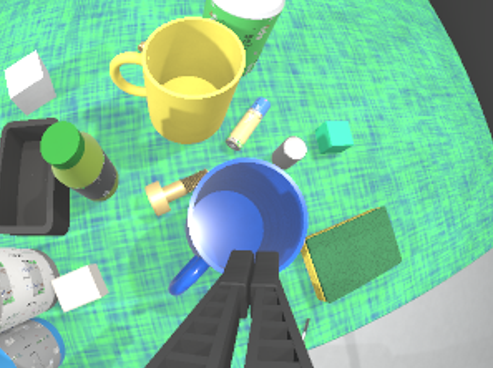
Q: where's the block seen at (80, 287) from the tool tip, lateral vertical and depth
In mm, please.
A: That's 160 millimeters to the left, 67 millimeters down and 61 millimeters forward.
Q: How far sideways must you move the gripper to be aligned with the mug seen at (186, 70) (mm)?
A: 92 millimeters to the left or so.
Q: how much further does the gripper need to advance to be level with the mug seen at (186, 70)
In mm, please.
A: 195 millimeters in the pointing direction.
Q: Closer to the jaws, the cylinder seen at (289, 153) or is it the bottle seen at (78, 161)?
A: Nearer: the bottle
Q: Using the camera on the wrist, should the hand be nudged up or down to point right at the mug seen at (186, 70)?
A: Needs to go up.
